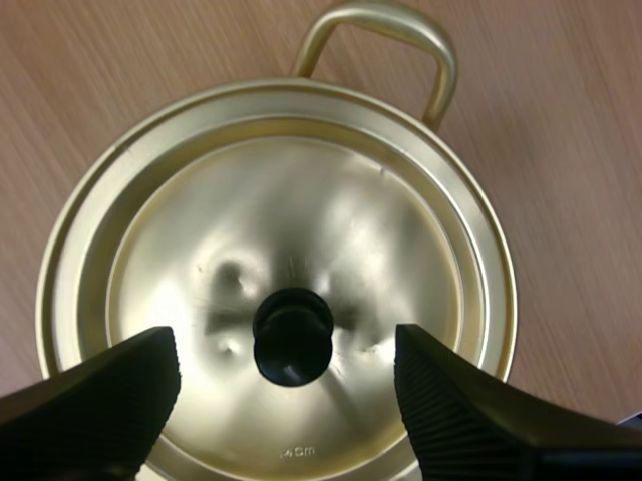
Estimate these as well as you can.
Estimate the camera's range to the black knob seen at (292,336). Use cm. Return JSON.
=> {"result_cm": 12.2}
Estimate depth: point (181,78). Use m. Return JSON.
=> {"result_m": 0.200}
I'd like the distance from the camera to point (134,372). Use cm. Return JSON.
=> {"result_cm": 9.4}
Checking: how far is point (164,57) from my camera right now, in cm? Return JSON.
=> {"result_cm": 19.8}
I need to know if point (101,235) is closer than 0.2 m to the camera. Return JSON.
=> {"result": true}
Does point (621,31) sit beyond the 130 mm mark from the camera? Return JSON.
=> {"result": true}
